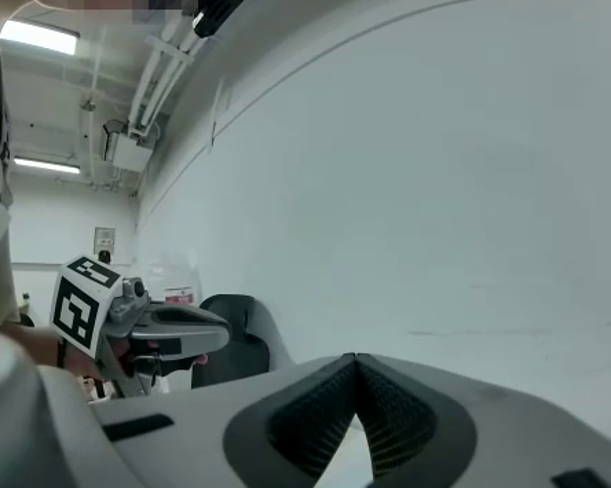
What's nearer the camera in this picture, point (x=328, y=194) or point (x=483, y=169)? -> point (x=483, y=169)
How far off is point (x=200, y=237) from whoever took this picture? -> 130.7cm
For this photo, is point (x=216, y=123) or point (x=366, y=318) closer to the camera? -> point (x=366, y=318)
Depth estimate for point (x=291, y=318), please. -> 72.8cm
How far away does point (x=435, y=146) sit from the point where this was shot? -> 42.6cm
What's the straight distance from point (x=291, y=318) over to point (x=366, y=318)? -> 30.4cm
